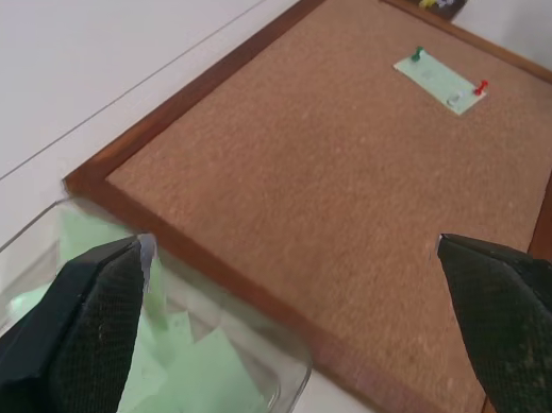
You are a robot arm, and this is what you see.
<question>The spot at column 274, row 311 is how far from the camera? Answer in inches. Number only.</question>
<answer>9</answer>
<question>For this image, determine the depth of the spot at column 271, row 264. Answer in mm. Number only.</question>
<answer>253</answer>
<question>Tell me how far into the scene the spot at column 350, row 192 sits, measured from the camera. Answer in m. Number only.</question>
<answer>0.30</answer>
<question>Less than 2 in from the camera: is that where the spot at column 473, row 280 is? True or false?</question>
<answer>false</answer>
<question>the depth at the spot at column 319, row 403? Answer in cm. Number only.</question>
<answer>22</answer>
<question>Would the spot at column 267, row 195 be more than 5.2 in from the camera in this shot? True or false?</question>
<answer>true</answer>
